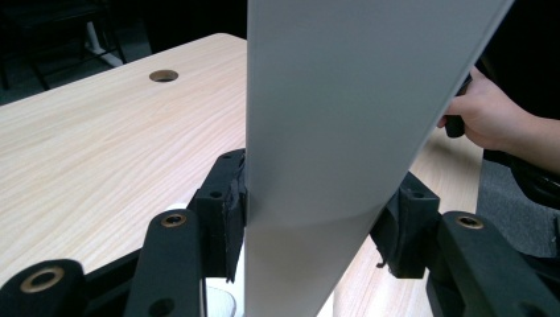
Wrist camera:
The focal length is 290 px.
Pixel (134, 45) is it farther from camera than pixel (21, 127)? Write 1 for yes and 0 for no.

1

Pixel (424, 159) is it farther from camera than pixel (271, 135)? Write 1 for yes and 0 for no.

1

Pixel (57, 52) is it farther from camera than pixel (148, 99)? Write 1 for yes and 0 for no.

1

